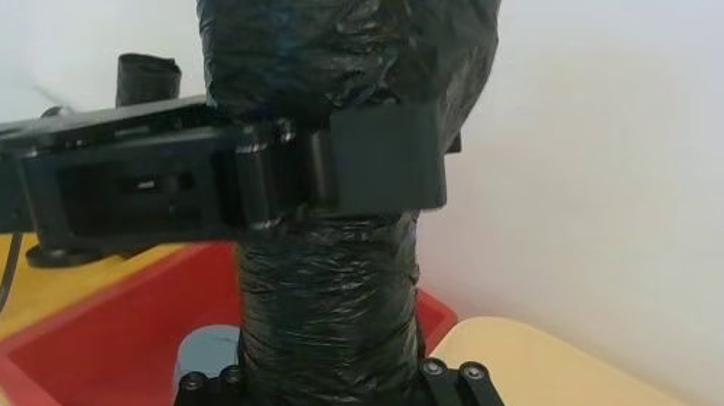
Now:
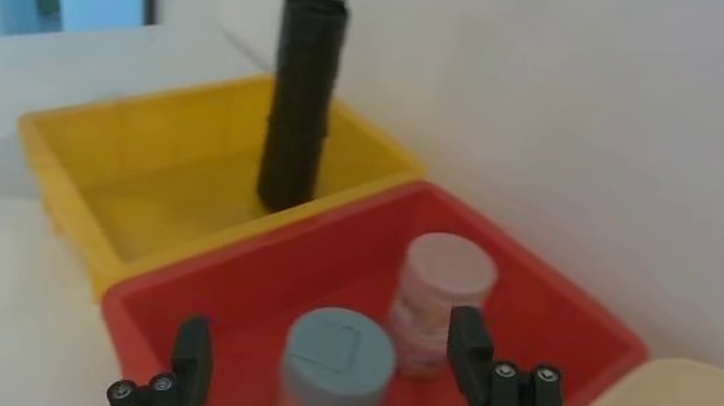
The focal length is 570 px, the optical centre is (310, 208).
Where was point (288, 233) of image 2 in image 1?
[154, 270]
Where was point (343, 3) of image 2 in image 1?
[171, 62]
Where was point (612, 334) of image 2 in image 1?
[430, 307]
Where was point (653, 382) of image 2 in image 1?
[464, 336]
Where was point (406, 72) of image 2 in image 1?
hidden
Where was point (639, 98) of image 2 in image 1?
hidden
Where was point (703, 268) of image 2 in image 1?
[483, 245]
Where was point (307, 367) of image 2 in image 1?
hidden
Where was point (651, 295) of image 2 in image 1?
[453, 273]
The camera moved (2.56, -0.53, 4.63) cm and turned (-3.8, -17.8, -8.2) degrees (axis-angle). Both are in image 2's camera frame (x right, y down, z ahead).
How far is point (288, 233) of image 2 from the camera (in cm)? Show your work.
In image 1: (154, 270)
Lens distortion: small
Without the rotation = (154, 270) rotated by (3.8, 17.8, 8.2) degrees = (330, 221)
Shift in x = 330 − 288 = 42 px
Pixels from centre = 330 − 310 = 20 px
Depth = (focal length × move right − pixels from centre × move ahead) / shift = (570 × 2.56 − 20 × 4.63) / 42 = (1459.2 − 92.6) / 42 = 1366.6 / 42 = 32.5 cm
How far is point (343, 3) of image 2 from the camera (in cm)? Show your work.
In image 1: (171, 62)
Lens distortion: small
Without the rotation = (171, 62) rotated by (3.8, 17.8, 8.2) degrees = (374, 19)
Shift in x = 374 − 343 = 31 px
Pixels from centre = 374 − 310 = 64 px
Depth = (focal length × move right − pixels from centre × move ahead) / shift = (570 × 2.56 − 64 × 4.63) / 31 = (1459.2 − 296.32) / 31 = 1162.88 / 31 = 37.5 cm
